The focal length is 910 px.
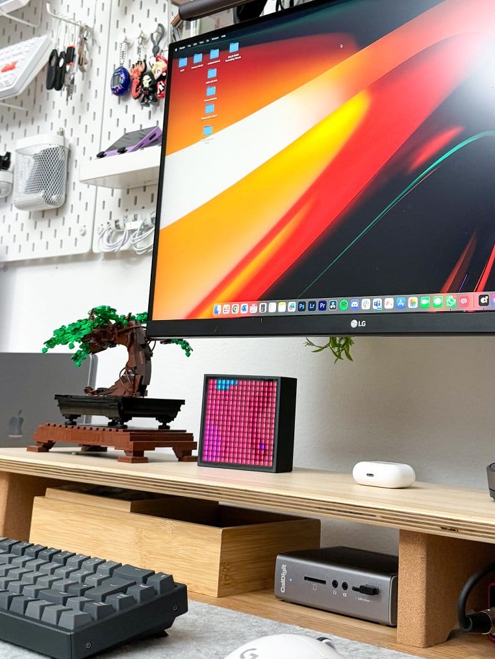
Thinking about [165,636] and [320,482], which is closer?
[165,636]

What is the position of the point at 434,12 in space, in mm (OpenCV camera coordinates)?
(220, -374, 1033)

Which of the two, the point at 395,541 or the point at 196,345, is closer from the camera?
the point at 395,541

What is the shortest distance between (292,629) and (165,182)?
717 mm

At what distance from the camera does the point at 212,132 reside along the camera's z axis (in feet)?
4.23

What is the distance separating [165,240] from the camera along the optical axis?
1332 millimetres

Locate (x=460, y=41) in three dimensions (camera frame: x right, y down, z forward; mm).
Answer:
(243, -329, 1002)

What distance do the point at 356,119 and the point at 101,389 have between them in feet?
1.84

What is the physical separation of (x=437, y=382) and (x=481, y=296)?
337mm

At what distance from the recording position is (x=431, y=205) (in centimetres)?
100

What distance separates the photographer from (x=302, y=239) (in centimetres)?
114

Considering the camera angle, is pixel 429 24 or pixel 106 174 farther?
pixel 106 174

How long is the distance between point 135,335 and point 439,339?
434 millimetres

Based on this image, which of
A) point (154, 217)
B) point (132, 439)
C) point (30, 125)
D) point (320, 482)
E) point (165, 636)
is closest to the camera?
point (165, 636)

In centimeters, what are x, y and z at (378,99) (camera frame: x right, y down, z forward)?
(16, -28, 108)

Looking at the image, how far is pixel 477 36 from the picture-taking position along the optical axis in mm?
984

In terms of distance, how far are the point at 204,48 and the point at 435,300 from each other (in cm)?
57

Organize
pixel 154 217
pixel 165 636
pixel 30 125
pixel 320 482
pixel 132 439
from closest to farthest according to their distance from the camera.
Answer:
pixel 165 636, pixel 320 482, pixel 132 439, pixel 154 217, pixel 30 125

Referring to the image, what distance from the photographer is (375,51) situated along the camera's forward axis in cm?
109

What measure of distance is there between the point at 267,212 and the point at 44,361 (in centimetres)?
74

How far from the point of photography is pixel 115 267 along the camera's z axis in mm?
1827

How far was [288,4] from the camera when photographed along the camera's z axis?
4.77 feet

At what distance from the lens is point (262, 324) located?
1.17m
